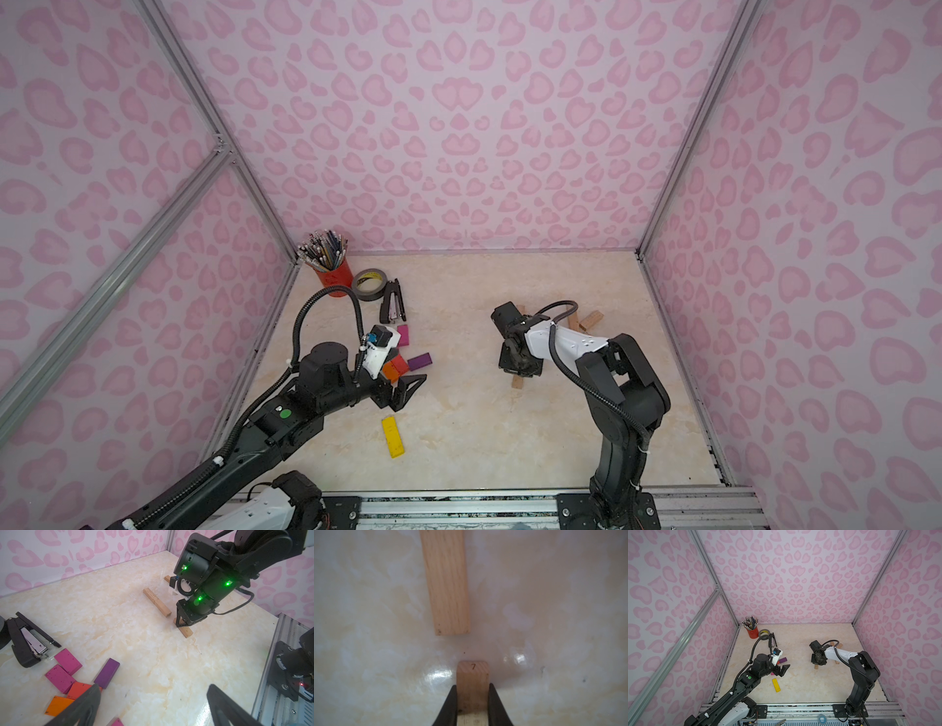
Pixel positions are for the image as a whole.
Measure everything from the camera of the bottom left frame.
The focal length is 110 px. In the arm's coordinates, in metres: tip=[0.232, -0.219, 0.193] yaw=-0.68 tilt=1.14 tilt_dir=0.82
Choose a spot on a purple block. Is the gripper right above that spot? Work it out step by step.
Purple block: at (107, 673)
Spot straight below the gripper: (140, 707)
Offset right in the picture: about -0.084 m
Offset up in the picture: about 0.061 m
Picture right, in the arm's axes = (cos(yaw), sin(yaw)) = (cos(-0.68), sin(-0.68)) = (0.778, -0.629)
Picture up, in the arm's axes = (-sin(yaw), cos(yaw)) = (0.629, 0.778)
Move = offset right * picture right + offset up * picture up = -0.084 * (0.778, -0.629) + 0.061 * (0.629, 0.778) = (-0.027, 0.100) m
Target = tip + move = (0.232, -0.219) + (-0.027, 0.100) = (0.205, -0.119) m
Distance to move = sqrt((-0.027)^2 + 0.100^2) = 0.104 m
Lined up (within 0.02 m)? 0.104 >= 0.02, so no
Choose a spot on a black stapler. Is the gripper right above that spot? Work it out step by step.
Black stapler: at (28, 638)
Spot straight below the gripper: (140, 707)
Offset right in the picture: about -0.282 m
Offset up in the picture: about 0.127 m
Picture right, in the arm's axes = (cos(yaw), sin(yaw)) = (cos(-0.68), sin(-0.68)) = (0.778, -0.629)
Picture up, in the arm's axes = (-sin(yaw), cos(yaw)) = (0.629, 0.778)
Move = offset right * picture right + offset up * picture up = -0.282 * (0.778, -0.629) + 0.127 * (0.629, 0.778) = (-0.140, 0.276) m
Target = tip + move = (0.232, -0.219) + (-0.140, 0.276) = (0.092, 0.057) m
Distance to move = sqrt((-0.140)^2 + 0.276^2) = 0.309 m
Lined up (within 0.02 m)? 0.309 >= 0.02, so no
